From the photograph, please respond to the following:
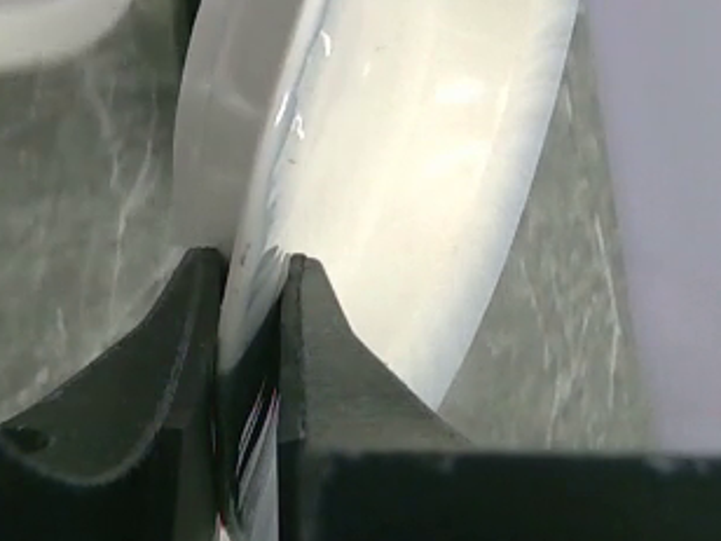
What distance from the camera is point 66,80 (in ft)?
1.249

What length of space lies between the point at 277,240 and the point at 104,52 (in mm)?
304

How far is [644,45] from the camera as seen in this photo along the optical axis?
798 millimetres

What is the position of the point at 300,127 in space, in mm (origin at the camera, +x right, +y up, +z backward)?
(-8, 19, -118)

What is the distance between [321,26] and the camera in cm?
11.3

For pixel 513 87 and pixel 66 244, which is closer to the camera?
pixel 513 87

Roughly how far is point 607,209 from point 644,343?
0.145m

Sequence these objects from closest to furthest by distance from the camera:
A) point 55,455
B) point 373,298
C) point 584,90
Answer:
point 55,455, point 373,298, point 584,90

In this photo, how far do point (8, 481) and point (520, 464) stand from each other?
0.065 feet

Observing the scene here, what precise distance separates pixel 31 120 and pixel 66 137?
0.018m

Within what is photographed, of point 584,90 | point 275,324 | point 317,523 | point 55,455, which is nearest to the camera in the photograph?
point 317,523

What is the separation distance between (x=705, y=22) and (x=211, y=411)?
77.4cm

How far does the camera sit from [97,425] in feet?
0.262

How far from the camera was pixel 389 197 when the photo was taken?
8.72 inches

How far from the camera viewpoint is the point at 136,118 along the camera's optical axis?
1.342 feet

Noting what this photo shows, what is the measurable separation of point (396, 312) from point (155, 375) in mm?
136

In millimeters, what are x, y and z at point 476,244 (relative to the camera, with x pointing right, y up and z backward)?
(30, 7, -245)

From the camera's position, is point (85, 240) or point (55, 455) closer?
point (55, 455)

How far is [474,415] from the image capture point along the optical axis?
23.97 inches

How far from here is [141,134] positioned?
41.1 cm

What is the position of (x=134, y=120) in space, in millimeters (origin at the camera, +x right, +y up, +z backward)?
(-103, 68, -408)

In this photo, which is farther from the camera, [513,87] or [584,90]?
[584,90]

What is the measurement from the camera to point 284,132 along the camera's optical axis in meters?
0.114
